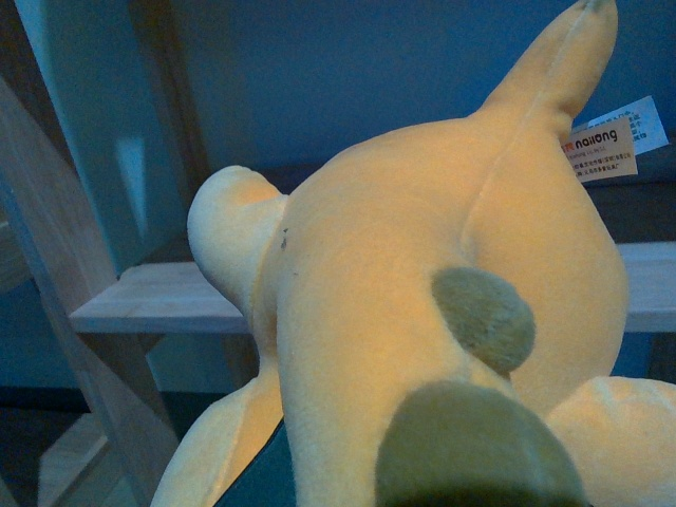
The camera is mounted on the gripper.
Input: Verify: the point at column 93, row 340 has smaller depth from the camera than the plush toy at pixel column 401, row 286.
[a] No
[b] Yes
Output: [a] No
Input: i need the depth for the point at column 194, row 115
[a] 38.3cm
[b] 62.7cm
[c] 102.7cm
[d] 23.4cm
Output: [b] 62.7cm
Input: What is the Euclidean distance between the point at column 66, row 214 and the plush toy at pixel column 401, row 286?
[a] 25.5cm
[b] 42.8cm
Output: [b] 42.8cm
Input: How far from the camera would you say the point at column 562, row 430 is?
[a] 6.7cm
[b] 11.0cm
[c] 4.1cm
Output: [b] 11.0cm
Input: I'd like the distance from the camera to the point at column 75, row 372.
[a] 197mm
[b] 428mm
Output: [b] 428mm
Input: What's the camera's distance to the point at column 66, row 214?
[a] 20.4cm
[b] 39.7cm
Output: [b] 39.7cm
